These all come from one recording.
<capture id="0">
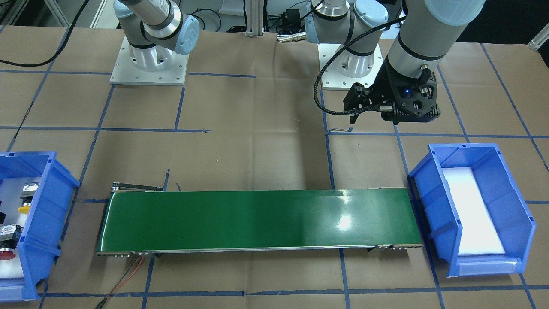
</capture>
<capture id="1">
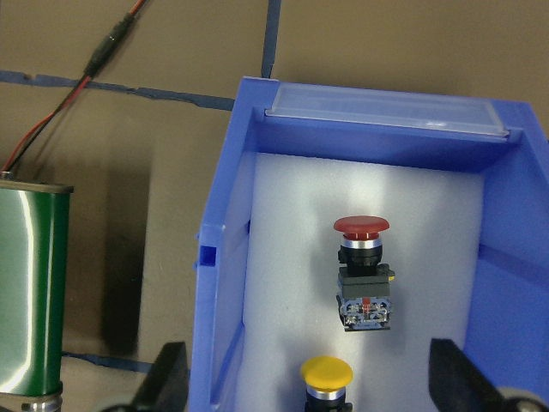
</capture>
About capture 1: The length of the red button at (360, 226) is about 3.9cm.
